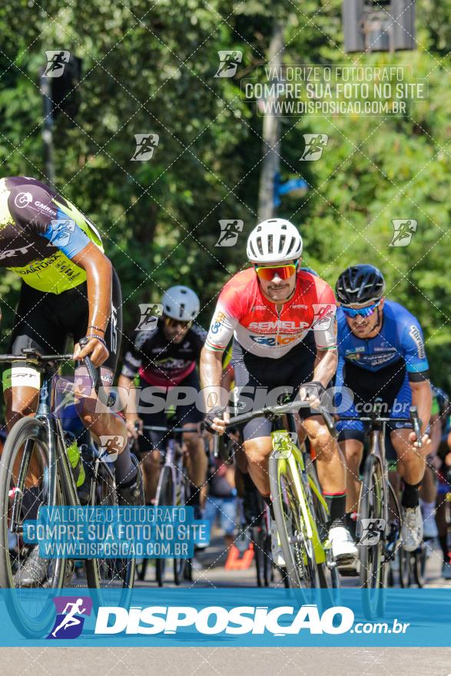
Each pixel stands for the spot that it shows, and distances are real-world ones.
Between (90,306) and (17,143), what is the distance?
19.1m

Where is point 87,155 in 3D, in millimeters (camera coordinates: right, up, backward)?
(-1809, 2400, -32594)

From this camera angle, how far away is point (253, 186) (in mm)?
41906

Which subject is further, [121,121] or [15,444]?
[121,121]

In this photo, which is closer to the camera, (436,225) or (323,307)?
(323,307)

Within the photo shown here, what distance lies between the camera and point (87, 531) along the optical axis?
1222 cm

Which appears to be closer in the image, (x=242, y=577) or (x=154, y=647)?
(x=154, y=647)

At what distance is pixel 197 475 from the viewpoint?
870 inches

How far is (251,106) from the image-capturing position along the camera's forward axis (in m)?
39.5

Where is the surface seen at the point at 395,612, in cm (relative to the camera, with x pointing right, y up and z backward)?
(105, -170, -1530)

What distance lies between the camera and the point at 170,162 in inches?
1236

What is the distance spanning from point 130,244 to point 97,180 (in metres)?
1.37

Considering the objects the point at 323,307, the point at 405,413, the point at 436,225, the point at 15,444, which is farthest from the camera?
the point at 436,225

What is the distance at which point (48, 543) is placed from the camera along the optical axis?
11.4 m

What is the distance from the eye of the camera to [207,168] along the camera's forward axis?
108 feet

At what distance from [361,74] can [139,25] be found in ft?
35.9

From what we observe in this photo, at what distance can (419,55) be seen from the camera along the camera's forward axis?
44.1 m

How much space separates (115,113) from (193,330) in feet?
33.8

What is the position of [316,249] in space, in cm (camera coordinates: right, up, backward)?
(149, 145, -4037)

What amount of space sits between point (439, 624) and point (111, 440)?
7.52 feet

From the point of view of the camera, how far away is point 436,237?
44281 millimetres

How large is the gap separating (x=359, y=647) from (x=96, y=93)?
2029 centimetres

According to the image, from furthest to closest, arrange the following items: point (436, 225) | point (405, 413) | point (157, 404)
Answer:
point (436, 225)
point (157, 404)
point (405, 413)
